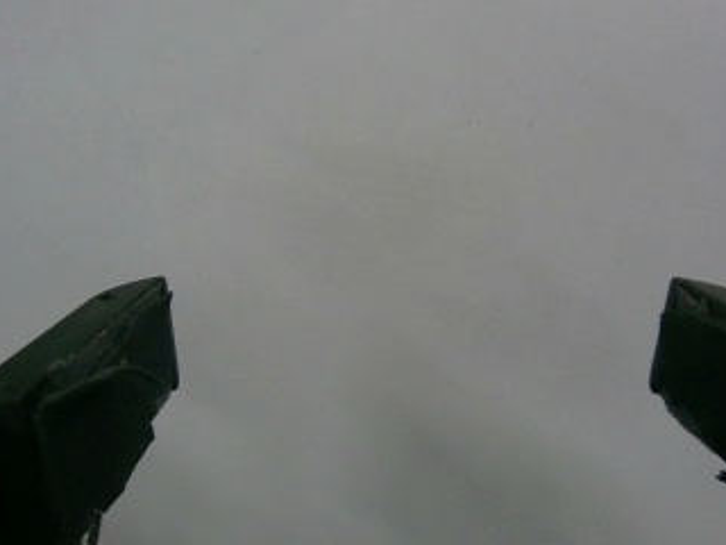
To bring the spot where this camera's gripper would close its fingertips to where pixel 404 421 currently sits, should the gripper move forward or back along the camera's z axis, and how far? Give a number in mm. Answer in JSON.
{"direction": "forward", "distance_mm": 40}

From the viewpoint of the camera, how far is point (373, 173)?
0.196 metres

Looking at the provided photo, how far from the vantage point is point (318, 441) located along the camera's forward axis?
0.149 metres

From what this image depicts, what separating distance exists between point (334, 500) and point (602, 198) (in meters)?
0.147

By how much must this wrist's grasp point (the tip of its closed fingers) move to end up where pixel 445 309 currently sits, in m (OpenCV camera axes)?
(0.019, 0.006, 0.057)

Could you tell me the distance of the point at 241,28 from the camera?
0.781 ft

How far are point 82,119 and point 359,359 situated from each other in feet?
0.520

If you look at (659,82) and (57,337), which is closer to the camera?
(57,337)

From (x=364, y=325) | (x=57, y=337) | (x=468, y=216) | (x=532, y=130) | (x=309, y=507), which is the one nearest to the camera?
(x=57, y=337)

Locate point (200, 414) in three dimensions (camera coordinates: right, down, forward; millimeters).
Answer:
(-50, 44, 153)

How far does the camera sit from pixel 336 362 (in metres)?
0.160

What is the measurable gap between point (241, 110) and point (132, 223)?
0.068 meters

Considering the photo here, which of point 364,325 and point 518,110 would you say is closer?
point 364,325

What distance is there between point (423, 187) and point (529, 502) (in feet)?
0.377

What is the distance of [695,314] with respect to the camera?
0.077 m

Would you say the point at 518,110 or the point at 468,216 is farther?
the point at 518,110

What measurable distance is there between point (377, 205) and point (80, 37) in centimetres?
17.1

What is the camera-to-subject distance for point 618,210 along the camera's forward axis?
0.189 m

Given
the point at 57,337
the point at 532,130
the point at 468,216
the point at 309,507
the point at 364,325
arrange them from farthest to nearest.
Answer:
1. the point at 532,130
2. the point at 468,216
3. the point at 364,325
4. the point at 309,507
5. the point at 57,337

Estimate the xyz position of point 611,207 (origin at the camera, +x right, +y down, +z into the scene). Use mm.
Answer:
(96, -25, 189)

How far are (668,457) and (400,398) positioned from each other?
82 millimetres

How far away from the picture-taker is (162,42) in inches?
9.16

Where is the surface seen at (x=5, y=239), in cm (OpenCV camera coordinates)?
(-13.1, -1.2, 18.0)

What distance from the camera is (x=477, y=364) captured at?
0.526ft

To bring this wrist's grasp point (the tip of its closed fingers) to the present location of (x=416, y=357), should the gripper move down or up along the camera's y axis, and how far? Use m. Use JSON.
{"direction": "down", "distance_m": 0.021}

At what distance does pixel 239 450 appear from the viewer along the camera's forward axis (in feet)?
0.485

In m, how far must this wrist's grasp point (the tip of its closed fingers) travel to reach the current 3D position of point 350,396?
0.056
